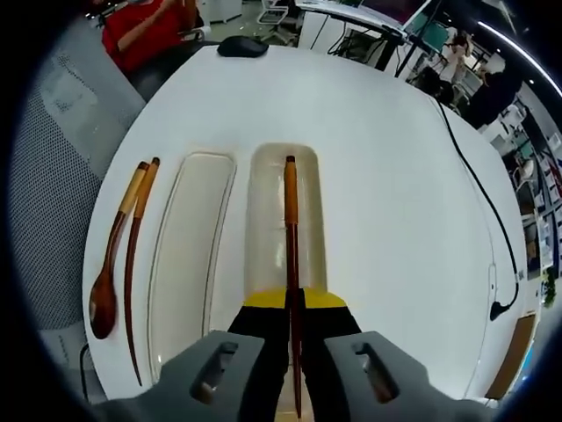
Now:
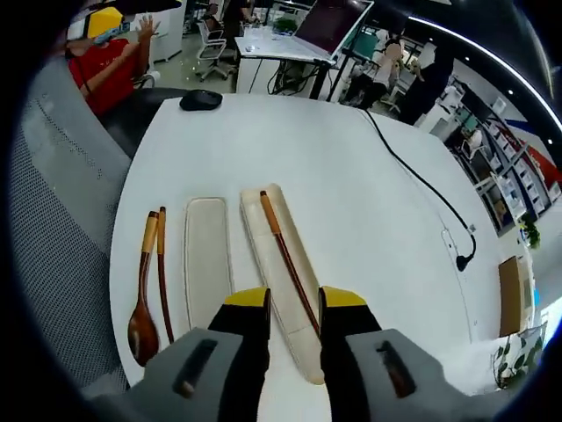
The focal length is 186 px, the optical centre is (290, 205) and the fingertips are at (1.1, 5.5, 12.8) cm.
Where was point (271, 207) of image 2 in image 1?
[296, 182]
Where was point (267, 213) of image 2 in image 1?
[287, 189]
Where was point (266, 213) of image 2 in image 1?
[286, 188]
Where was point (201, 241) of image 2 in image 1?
[187, 208]
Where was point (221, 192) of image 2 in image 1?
[235, 151]
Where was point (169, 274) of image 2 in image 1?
[140, 245]
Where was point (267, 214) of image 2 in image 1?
[286, 191]
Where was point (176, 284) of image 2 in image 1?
[145, 258]
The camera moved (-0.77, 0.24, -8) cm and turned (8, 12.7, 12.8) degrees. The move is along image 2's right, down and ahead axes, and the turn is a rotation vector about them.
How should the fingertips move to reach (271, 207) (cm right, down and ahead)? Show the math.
Match in image 1: (296, 182)
Lens distortion: small
With the camera's turn undone = (296, 182) rotated by (-8, -12.7, -12.8) degrees = (252, 212)
Parallax in x = 252 - 271 = -19 px
Pixels from centre = 252 - 290 = -38 px
Depth = (focal length × move right - pixels from centre × move ahead) / parallax = (186 × (-0.77) - (-38) × (-8)) / (-19) = (-143.22 - 304) / (-19) = -447.22 / (-19) = 23.5 cm
Right of the camera ≈ -2.3 cm
Down from the camera ≈ 0.1 cm
Offset = (right, down, depth) - fingertips = (-2.3, 0.1, 23.5) - (1.1, 5.5, 12.8) = (-3.4, -5.4, 10.7) cm
Is that point where the fingertips would close? no
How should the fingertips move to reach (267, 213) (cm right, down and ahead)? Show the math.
Match in image 1: (287, 189)
Lens distortion: small
With the camera's turn undone = (287, 189) rotated by (-8, -12.7, -12.8) degrees = (245, 221)
Parallax in x = 245 - 267 = -22 px
Pixels from centre = 245 - 290 = -45 px
Depth = (focal length × move right - pixels from centre × move ahead) / parallax = (186 × (-0.77) - (-45) × (-8)) / (-22) = (-143.22 - 360) / (-22) = -503.22 / (-22) = 22.9 cm
Right of the camera = (x - centre x) × depth / focal length = (267 - 290) × 22.9 / 186 = -2.8 cm
Down from the camera = (y - centre y) × depth / focal length = (213 - 205) × 22.9 / 186 = 1.0 cm
Offset = (right, down, depth) - fingertips = (-2.8, 1.0, 22.9) - (1.1, 5.5, 12.8) = (-3.9, -4.5, 10.1) cm
Is that point where the fingertips would close? no
